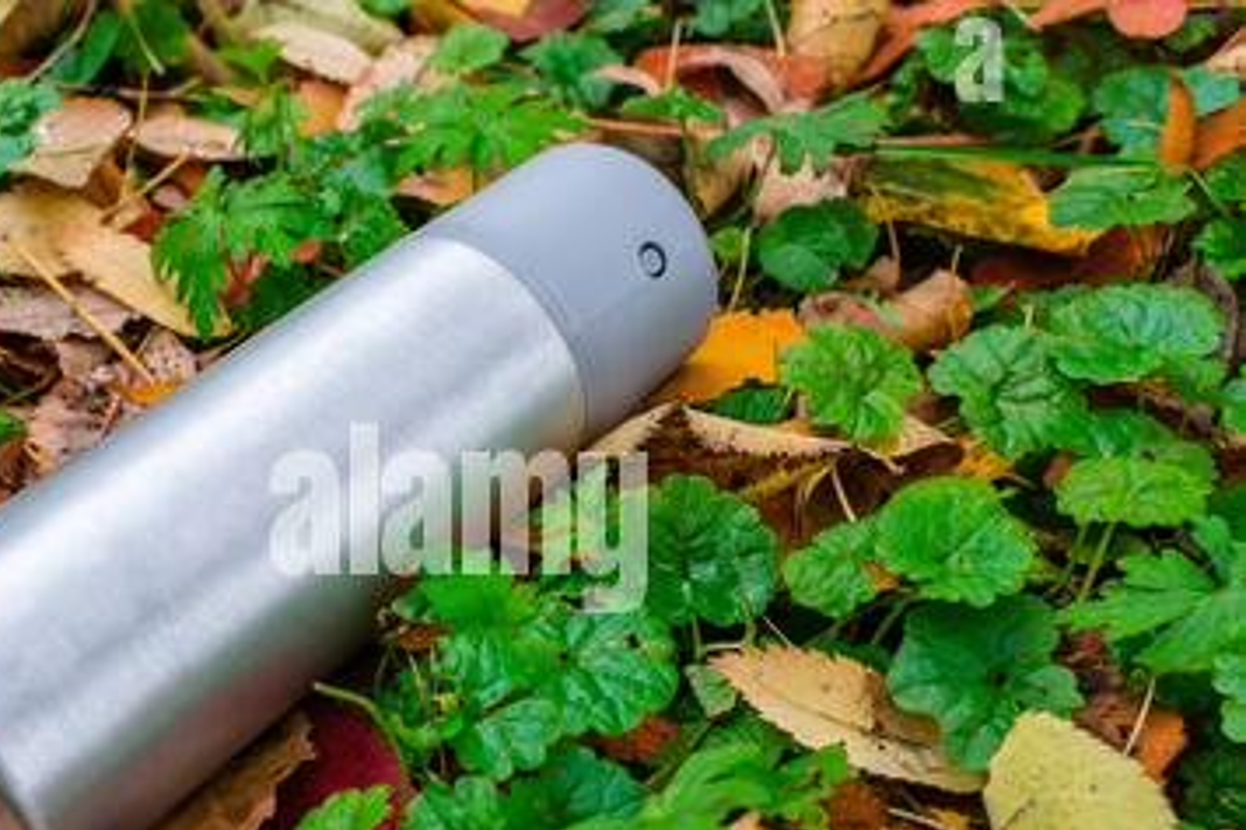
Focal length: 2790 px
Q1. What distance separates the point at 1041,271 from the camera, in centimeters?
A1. 56.6

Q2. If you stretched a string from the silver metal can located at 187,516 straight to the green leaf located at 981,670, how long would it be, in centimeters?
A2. 13.2

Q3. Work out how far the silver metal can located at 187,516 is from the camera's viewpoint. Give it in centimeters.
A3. 44.1

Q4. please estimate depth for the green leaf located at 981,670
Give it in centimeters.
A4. 45.6

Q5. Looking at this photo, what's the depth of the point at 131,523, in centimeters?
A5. 43.8

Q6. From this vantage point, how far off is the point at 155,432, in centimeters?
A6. 45.3

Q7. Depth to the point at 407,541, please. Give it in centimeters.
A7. 46.2

